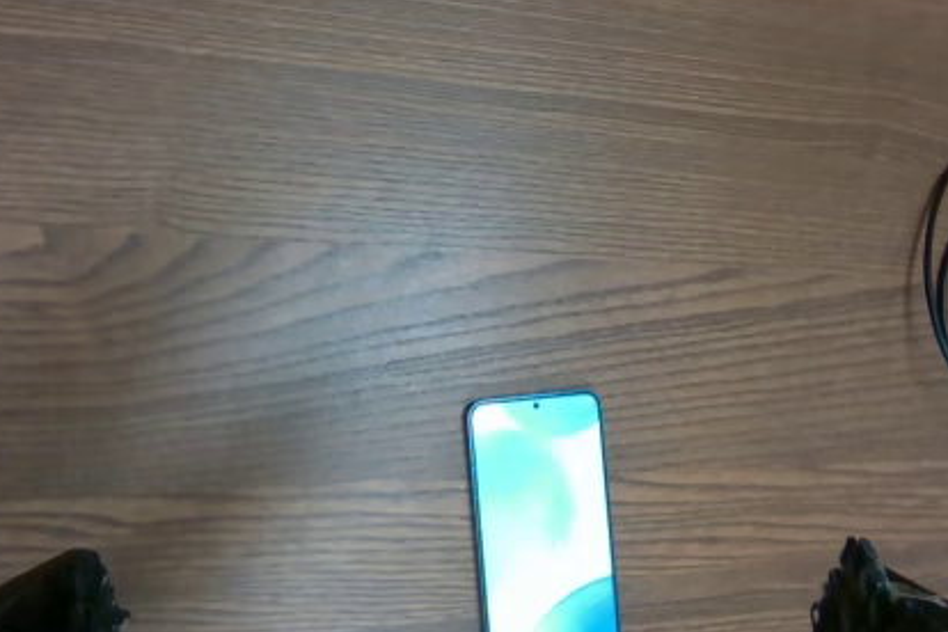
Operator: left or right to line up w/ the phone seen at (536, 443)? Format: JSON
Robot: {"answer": "right"}
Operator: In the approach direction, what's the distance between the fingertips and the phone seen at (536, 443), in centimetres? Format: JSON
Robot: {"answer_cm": 25.9}
